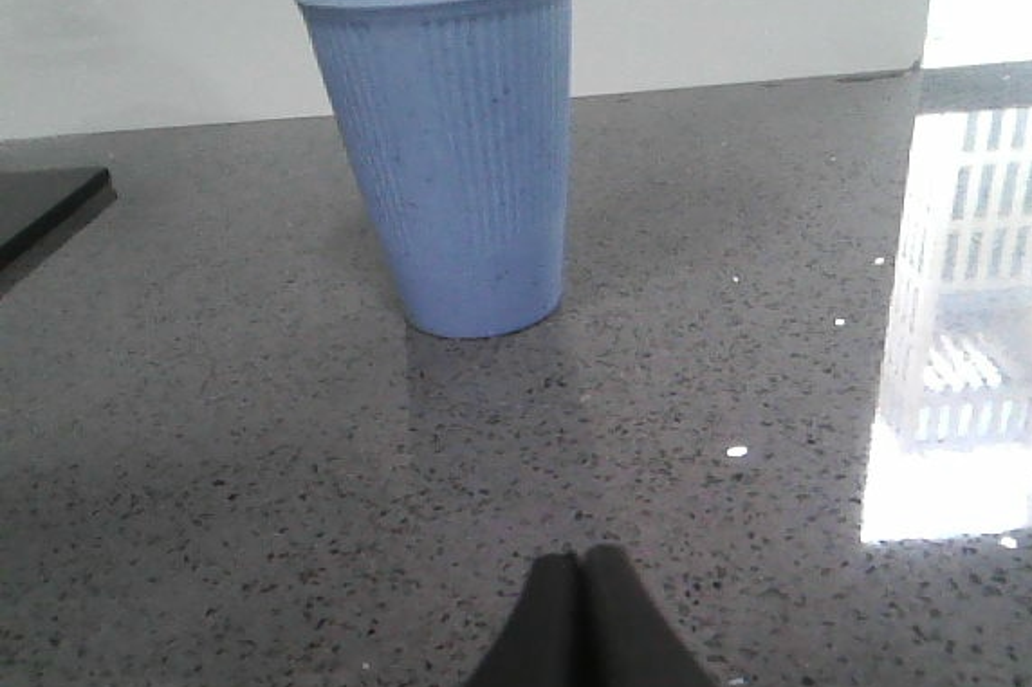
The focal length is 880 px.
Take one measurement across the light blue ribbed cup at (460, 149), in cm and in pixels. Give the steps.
Physical size ≈ 6.8 cm
Endpoints: (347, 149), (569, 149)
Size in the image = 569 - 347 = 222 px
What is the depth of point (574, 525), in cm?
21.2
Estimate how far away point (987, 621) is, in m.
0.18
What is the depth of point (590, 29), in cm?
53.4
